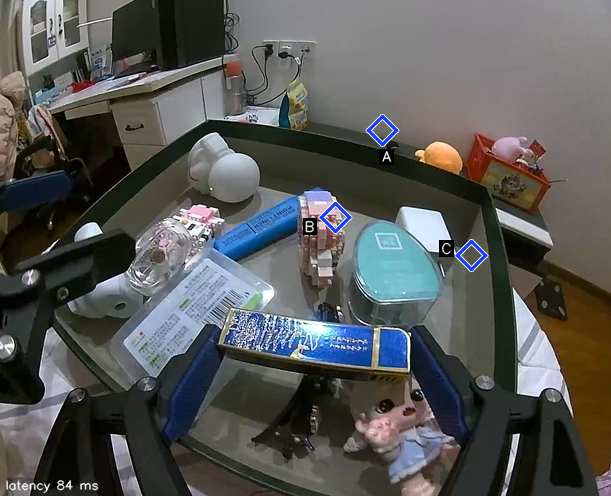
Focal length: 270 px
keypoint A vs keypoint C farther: keypoint A
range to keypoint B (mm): 158
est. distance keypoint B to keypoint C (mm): 125
